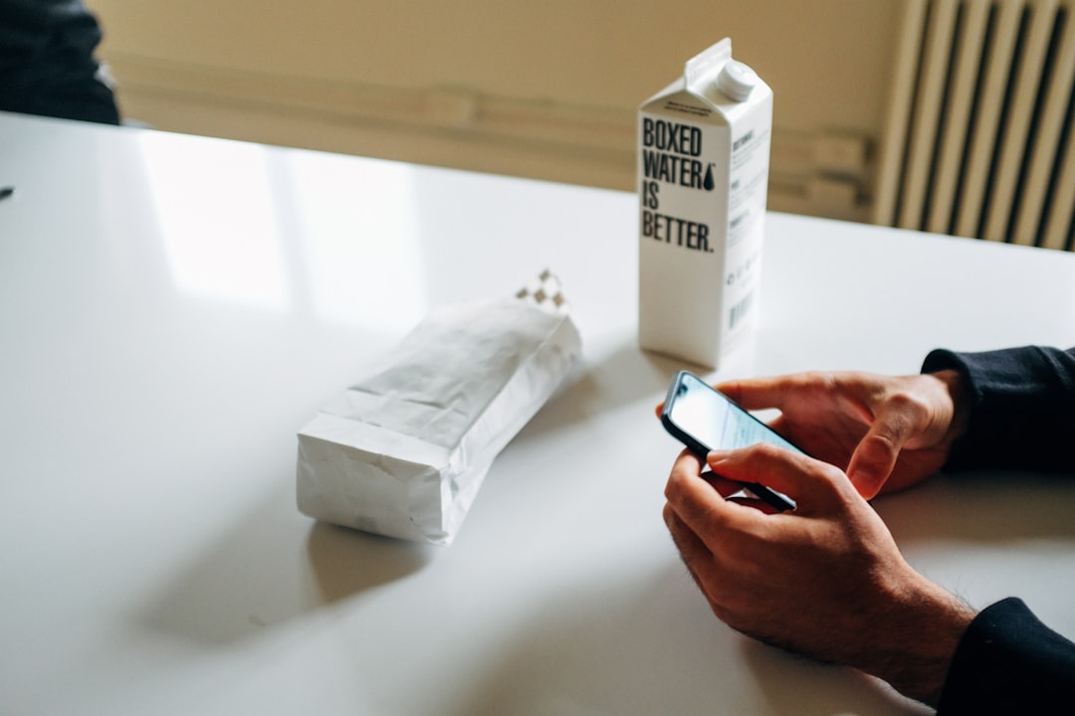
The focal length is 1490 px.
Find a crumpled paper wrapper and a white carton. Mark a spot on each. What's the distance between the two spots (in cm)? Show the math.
Crumpled paper wrapper: at (437, 416), depth ≈ 96.2 cm
White carton: at (703, 208), depth ≈ 101.9 cm
Difference across the image ≈ 22.6 cm
Depth difference = 101.9 - 96.2 = 5.7 cm
Straight-line distance = √(difference across the image² + depth difference²) = √(22.6² + 5.7²) = 23.3 cm
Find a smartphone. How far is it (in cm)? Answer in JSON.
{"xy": [718, 428], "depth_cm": 94.3}
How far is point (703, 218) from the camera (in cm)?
102.2
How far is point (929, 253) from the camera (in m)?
1.21
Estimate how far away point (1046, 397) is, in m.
0.97
